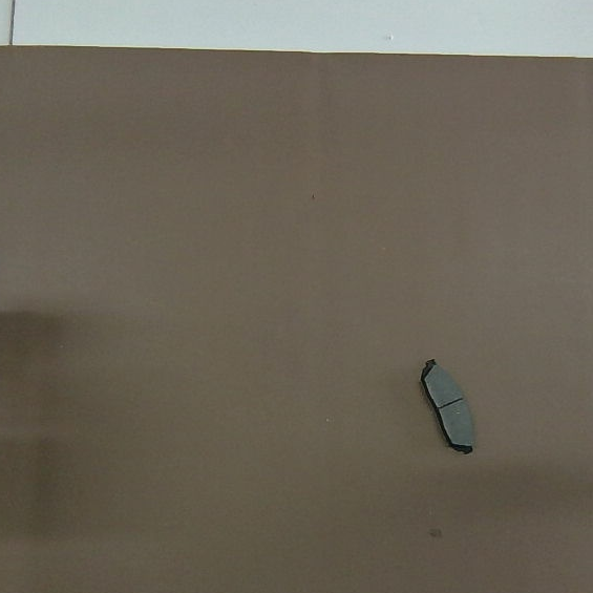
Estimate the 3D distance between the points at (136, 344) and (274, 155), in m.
0.29
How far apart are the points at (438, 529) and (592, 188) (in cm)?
46.4
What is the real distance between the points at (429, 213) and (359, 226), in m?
0.09
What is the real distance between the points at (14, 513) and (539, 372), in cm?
65.2
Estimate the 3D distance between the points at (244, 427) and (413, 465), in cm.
20.7
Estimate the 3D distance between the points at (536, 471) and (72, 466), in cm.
55.4
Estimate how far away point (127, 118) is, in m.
0.92
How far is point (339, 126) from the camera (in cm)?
92.2
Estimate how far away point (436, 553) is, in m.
0.85
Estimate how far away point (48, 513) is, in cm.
85.1
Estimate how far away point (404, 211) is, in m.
0.90
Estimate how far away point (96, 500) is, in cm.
85.2
